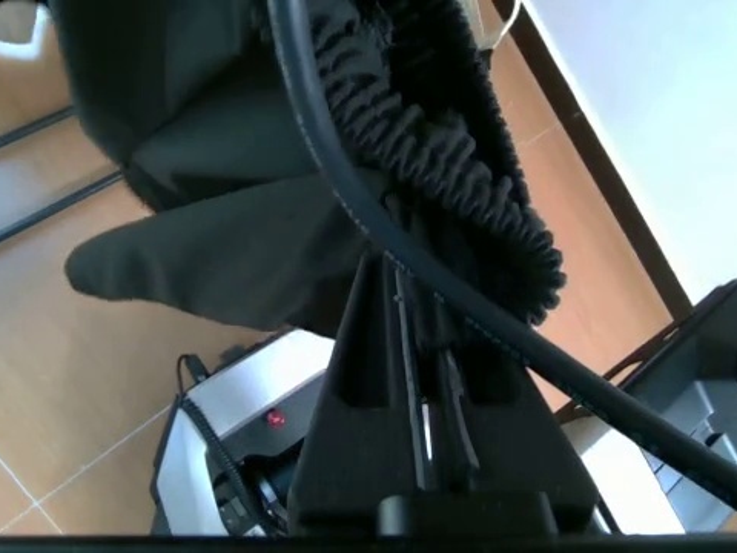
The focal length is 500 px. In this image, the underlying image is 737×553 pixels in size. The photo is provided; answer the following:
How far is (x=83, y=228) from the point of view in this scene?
1.073 meters

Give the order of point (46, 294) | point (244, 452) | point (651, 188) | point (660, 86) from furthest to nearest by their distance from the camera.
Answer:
1. point (651, 188)
2. point (660, 86)
3. point (46, 294)
4. point (244, 452)

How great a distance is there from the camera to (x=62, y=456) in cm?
102.0

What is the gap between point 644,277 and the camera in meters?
1.636

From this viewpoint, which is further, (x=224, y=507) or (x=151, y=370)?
(x=151, y=370)

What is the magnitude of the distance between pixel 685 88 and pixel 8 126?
60.73 inches

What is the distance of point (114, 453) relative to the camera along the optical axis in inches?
41.48

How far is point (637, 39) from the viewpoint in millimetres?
1247

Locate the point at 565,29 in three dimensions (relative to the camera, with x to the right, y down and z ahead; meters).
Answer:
(0.548, -0.685, 1.382)

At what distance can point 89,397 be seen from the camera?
1.050 metres

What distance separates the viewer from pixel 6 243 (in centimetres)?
102.3

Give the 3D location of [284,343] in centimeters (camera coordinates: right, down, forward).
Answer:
(-15.3, 12.2, 93.1)

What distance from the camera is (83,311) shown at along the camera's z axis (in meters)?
1.061

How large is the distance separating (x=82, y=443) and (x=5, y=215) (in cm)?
49.1

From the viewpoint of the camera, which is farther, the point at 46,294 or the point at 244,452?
the point at 46,294

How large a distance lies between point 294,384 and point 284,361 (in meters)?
0.047

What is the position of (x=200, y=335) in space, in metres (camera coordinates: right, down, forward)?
(-0.378, 0.133, 1.141)

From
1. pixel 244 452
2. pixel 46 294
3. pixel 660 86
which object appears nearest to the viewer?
pixel 244 452

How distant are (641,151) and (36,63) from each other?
4.984 ft

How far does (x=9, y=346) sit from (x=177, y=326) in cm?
31.7

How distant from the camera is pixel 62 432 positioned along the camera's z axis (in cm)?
102.5

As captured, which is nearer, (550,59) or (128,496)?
(128,496)

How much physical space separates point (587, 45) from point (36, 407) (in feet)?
5.212
